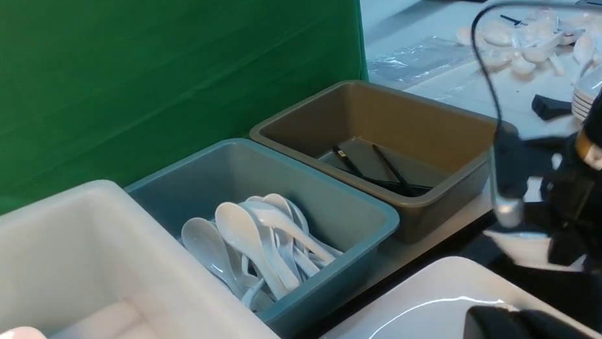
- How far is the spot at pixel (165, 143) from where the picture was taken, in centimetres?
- I'd estimate 77.2 centimetres.
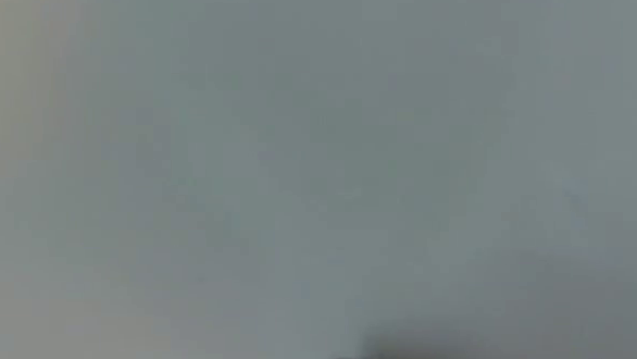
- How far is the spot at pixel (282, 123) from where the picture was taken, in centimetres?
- I'd estimate 11.2 centimetres.
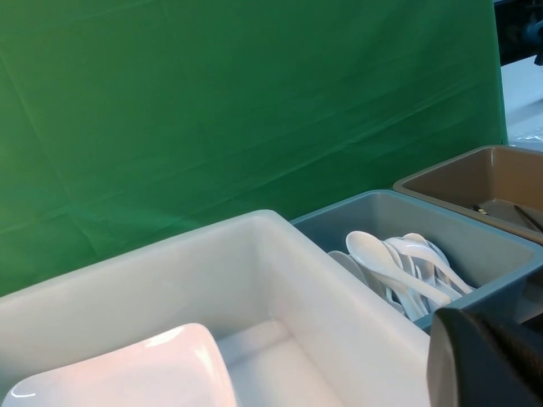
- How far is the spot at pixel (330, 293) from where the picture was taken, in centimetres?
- I'd estimate 49.0 centimetres.
